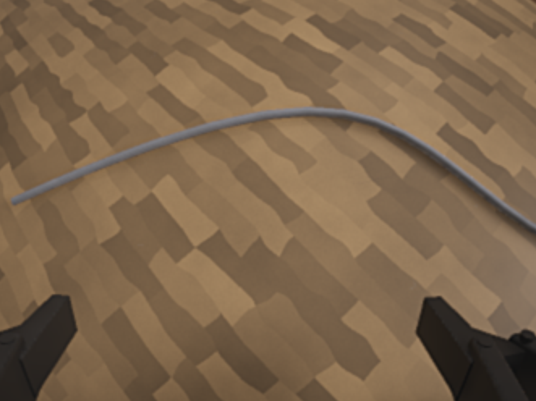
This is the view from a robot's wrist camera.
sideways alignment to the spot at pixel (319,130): 35 millimeters to the right
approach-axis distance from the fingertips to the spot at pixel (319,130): 91 millimeters
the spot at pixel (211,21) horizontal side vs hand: left
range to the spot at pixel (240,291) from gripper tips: 46 millimeters
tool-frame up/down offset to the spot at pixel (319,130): 46 millimeters up
